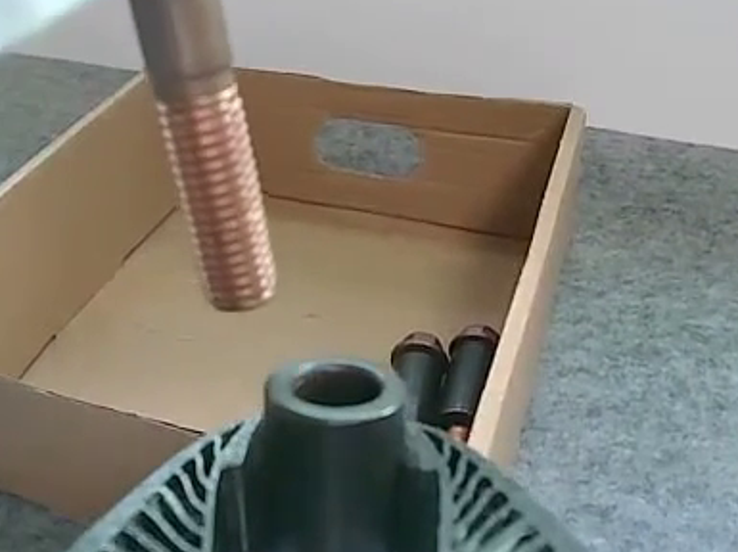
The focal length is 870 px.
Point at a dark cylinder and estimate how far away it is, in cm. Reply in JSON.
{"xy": [326, 453], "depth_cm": 10.9}
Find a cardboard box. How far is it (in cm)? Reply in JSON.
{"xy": [48, 353], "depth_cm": 33.8}
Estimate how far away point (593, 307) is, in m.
0.341
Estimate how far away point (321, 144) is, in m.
0.402
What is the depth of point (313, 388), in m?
0.120
